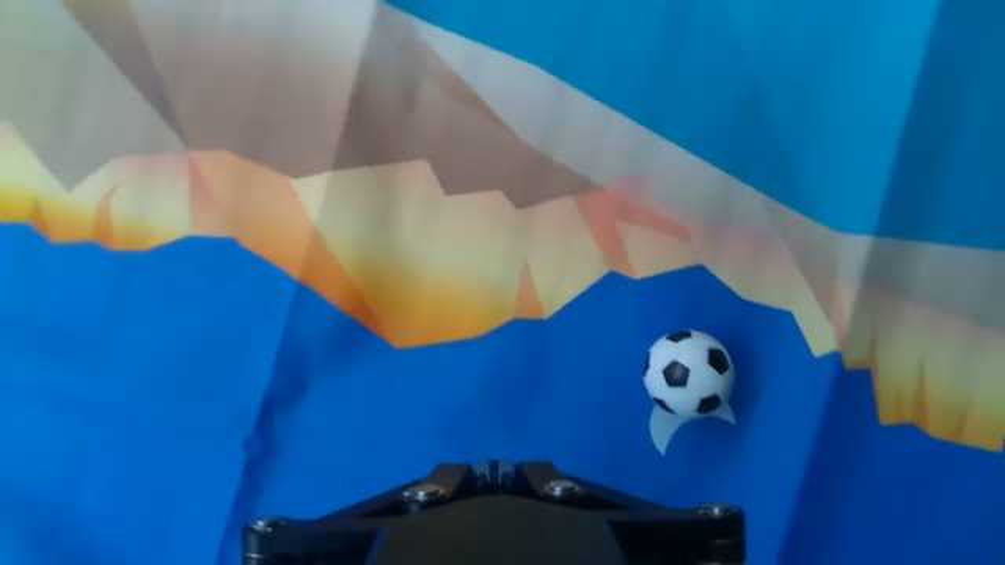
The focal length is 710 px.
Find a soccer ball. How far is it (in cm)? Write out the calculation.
Pixel: (688, 363)
Opposite edges: (644, 373), (733, 376)
Apparent size = √((733 - 644)² + (376 - 373)²) = 89 px
Real size ≈ 3.4 cm
Distance = focal length × real size / apparent size = 710 × 3.4 / 89 = 27.1 cm
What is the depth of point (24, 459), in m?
0.31
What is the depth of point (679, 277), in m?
0.30
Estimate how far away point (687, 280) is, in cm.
30.5
